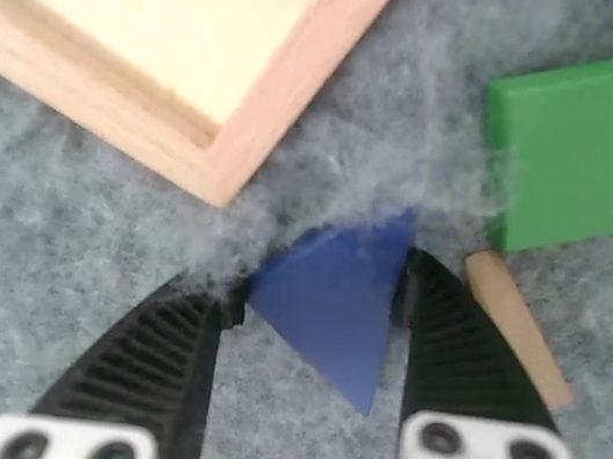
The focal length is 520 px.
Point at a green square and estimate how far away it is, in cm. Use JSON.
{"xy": [572, 130], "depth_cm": 9.9}
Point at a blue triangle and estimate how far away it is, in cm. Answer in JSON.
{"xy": [325, 293], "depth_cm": 11.6}
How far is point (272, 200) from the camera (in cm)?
11.2
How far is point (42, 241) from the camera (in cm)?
11.7
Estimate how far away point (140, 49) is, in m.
0.100
